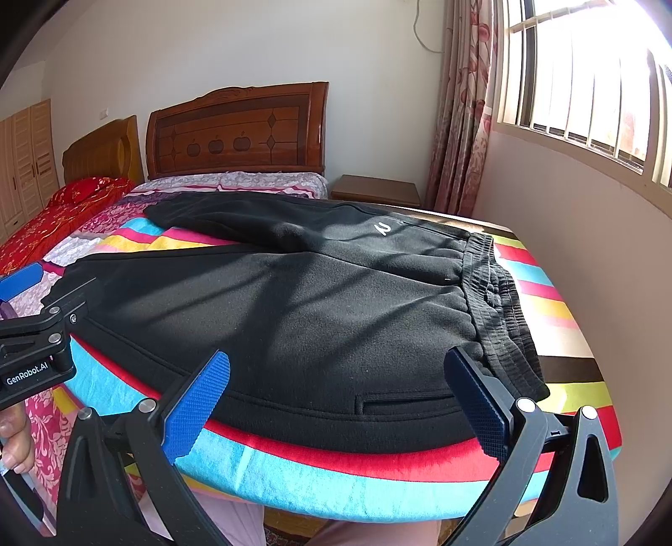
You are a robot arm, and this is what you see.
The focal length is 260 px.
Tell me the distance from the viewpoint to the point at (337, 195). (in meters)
Maybe 1.305 meters.
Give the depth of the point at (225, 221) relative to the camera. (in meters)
0.431 meters.
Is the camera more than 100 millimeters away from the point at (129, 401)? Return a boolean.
true
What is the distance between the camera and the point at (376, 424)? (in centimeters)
Depth: 18.5 centimeters.
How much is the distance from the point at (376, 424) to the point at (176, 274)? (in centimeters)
Looks like 34.0 centimeters.
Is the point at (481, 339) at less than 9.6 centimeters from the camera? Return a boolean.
false
